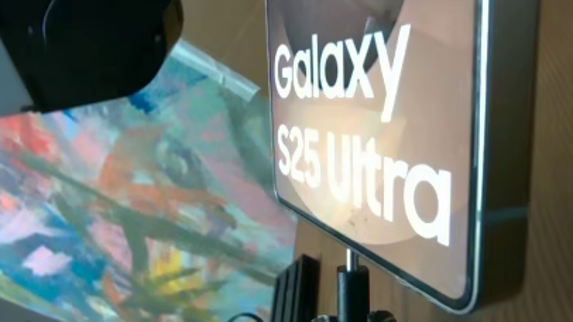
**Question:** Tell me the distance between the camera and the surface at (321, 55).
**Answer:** Approx. 3.4 inches.

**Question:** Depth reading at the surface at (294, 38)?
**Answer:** Approx. 3.9 inches.

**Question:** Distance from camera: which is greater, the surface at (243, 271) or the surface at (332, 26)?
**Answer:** The surface at (243, 271).

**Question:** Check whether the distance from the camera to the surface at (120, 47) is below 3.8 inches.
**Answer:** No.

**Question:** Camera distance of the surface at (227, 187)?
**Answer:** Approx. 39.2 inches.

